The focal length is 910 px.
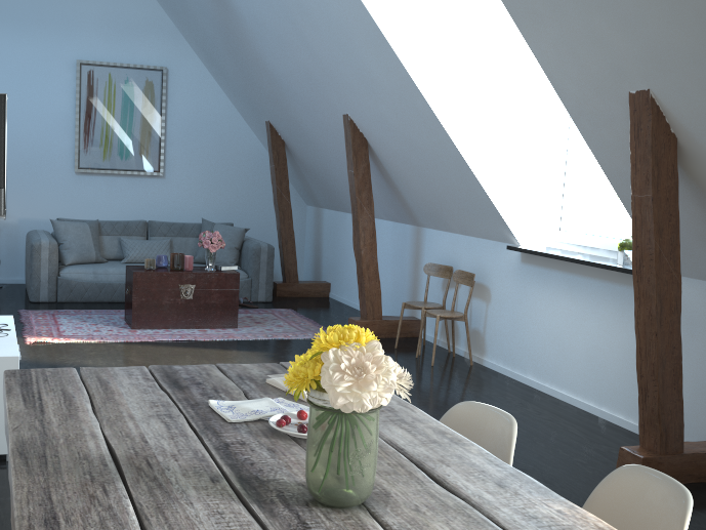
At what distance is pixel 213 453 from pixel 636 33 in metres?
2.83

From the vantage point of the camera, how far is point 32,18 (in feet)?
30.6

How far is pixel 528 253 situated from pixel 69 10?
19.3 ft

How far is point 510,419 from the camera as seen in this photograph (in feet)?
8.34

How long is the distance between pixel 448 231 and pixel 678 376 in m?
3.25

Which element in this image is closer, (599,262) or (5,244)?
(599,262)

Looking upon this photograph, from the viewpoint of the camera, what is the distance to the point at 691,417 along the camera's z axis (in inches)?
197

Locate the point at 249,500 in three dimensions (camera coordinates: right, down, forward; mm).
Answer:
(-209, 477, 1817)

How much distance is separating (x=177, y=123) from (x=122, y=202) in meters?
1.07

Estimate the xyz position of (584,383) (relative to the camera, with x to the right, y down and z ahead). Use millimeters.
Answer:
(1461, 754, 5860)

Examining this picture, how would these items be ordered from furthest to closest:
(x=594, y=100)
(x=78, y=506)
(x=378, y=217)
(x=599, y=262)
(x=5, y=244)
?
(x=5, y=244), (x=378, y=217), (x=599, y=262), (x=594, y=100), (x=78, y=506)

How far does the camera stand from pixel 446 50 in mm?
6139

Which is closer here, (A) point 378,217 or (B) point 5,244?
(A) point 378,217

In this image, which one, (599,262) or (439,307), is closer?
(599,262)

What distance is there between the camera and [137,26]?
9751 millimetres

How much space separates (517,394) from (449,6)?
2.61 meters

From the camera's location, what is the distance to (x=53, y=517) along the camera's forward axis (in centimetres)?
166

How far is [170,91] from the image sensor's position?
32.7ft

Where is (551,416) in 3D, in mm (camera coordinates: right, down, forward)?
(1210, 928, 5633)

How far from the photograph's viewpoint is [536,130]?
648 cm

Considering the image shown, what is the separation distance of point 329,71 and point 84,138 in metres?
3.67

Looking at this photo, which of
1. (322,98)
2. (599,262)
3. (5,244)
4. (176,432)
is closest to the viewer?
(176,432)

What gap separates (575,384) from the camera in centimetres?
595
